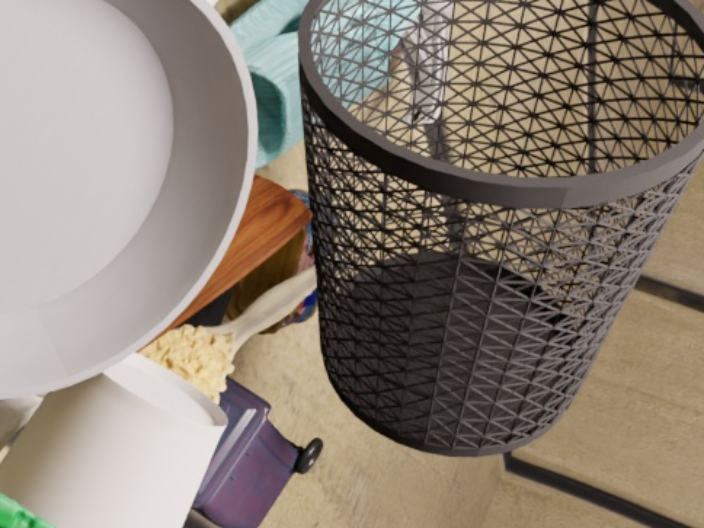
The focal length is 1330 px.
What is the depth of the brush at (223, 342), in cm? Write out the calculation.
Edge pixels: (312, 265), (200, 392)
True span parallel to the image plane ≈ 10.8 cm
Span in the image = √((312 − 200)² + (392 − 265)²) = 169 px
Distance = focal length × true span ÷ span in the image = 1330 × 10.8 ÷ 169 = 85.0 cm
